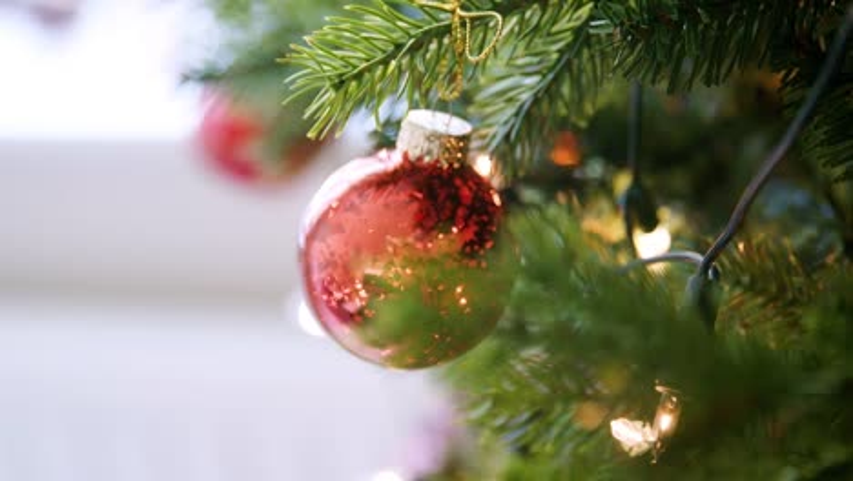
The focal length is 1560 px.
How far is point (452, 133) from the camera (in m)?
0.451
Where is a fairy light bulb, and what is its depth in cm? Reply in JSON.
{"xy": [649, 432], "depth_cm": 37.0}
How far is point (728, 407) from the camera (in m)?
0.318
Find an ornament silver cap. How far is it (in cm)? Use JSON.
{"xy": [434, 137], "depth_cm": 44.8}
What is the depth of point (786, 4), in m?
0.424
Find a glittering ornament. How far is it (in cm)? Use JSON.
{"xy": [407, 250], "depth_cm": 41.8}
